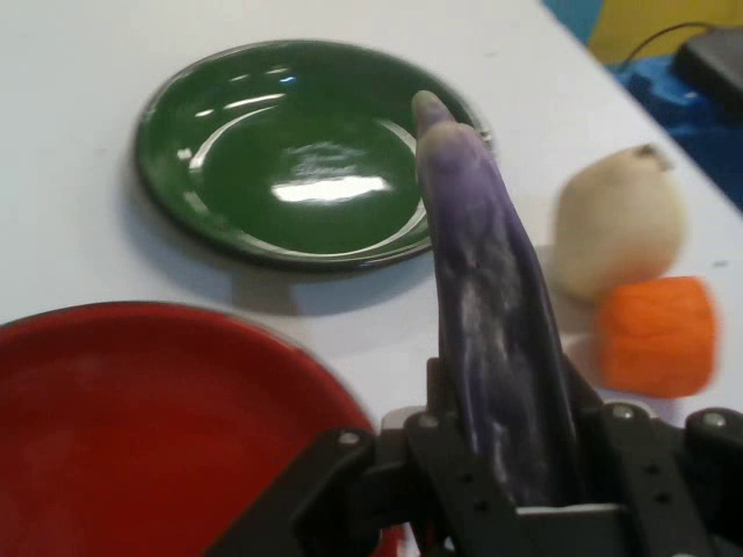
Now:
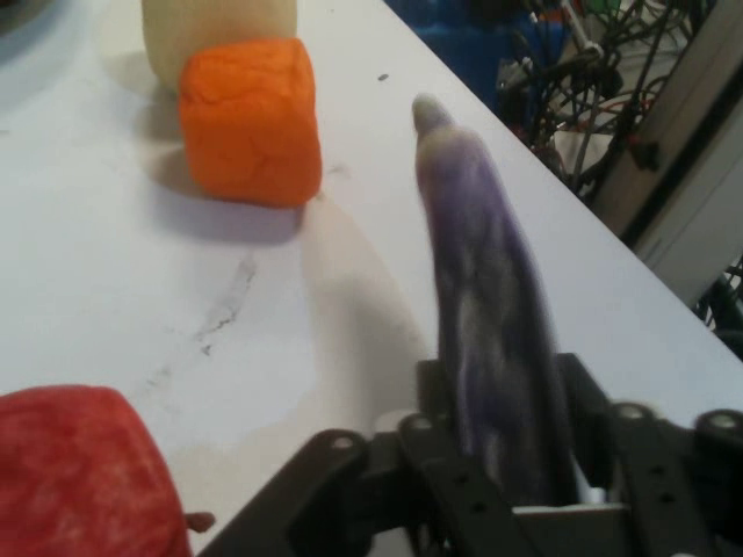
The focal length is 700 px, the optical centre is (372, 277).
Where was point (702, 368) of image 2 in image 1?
out of view
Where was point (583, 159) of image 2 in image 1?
out of view
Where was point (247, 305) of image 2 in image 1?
hidden
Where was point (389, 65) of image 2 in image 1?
[722, 250]
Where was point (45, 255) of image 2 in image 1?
hidden
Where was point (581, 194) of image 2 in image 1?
out of view
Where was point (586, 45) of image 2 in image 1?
out of view
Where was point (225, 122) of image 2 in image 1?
[652, 351]
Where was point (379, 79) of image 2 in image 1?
[716, 265]
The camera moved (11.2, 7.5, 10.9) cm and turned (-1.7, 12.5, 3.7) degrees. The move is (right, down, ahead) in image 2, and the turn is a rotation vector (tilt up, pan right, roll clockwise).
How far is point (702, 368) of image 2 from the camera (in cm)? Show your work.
Same point in image 1: out of view, so can't triangulate
Estimated depth ≈ 29.7 cm
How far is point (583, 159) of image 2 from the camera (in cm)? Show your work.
Same point in image 1: out of view, so can't triangulate
Estimated depth ≈ 69.2 cm
